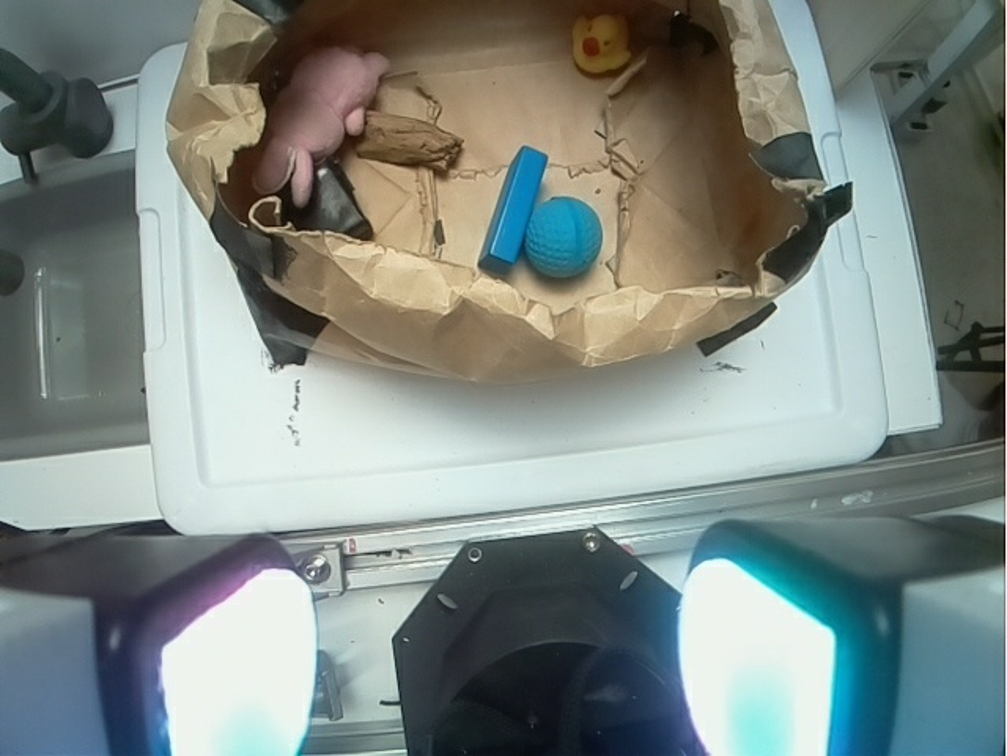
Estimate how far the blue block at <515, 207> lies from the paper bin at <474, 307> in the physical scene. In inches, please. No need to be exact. About 5 in, straight-line.
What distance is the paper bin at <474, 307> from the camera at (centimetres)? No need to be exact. About 17 cm.
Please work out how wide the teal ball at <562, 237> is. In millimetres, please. The teal ball at <562, 237>: about 39 mm.
